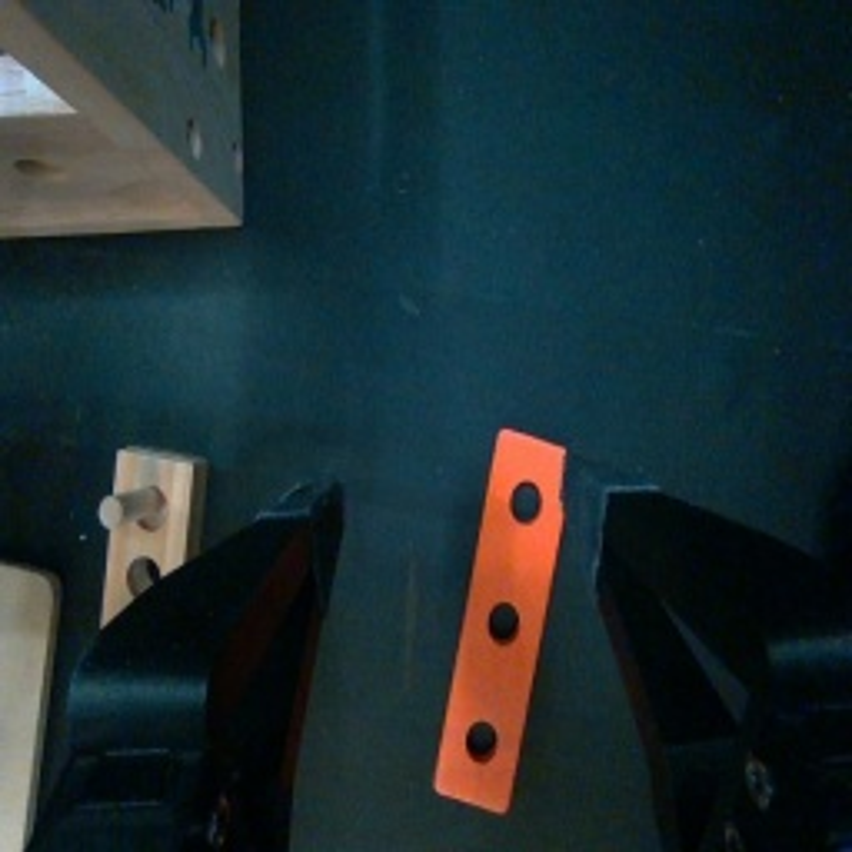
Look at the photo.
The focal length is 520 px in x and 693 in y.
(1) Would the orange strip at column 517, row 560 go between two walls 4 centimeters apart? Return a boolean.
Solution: True
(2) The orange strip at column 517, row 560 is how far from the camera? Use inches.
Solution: Somewhere near 7.6 inches.
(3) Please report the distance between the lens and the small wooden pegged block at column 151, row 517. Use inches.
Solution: It's 7.4 inches away.
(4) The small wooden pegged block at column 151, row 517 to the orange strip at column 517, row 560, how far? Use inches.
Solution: Close to 5.3 inches.
